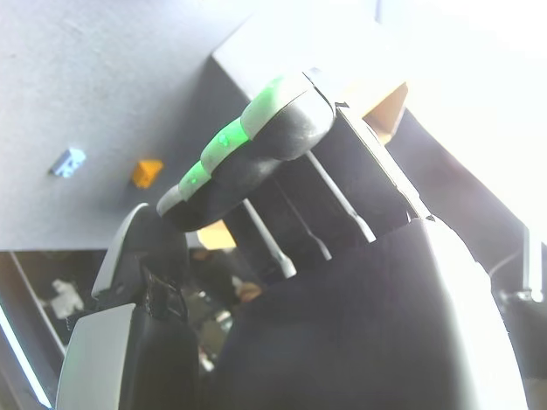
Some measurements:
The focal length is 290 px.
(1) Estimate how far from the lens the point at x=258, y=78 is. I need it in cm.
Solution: 30.5
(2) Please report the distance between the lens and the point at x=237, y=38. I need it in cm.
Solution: 32.0
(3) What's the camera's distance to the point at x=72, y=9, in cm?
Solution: 22.2
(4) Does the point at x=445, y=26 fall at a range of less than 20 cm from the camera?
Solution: Nope
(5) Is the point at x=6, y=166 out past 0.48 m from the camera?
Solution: Nope
